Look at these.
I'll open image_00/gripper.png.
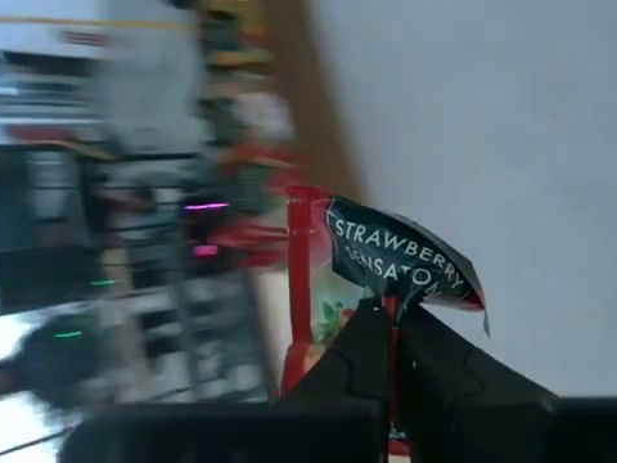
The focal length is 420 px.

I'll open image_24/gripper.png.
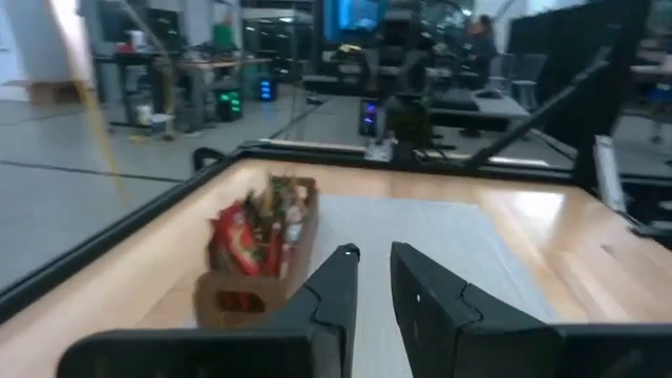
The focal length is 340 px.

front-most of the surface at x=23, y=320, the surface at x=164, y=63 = surface at x=23, y=320
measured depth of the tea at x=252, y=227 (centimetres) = 31.9
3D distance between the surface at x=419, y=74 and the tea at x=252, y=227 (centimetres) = 34.8
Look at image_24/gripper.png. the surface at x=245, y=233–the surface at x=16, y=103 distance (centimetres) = 637.1
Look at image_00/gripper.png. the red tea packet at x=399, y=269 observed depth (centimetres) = 9.5
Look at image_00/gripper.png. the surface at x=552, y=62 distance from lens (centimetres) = 18.4
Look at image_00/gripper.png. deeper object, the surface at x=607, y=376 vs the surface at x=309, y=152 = surface at x=309, y=152
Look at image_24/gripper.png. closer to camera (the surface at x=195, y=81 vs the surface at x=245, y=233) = surface at x=245, y=233
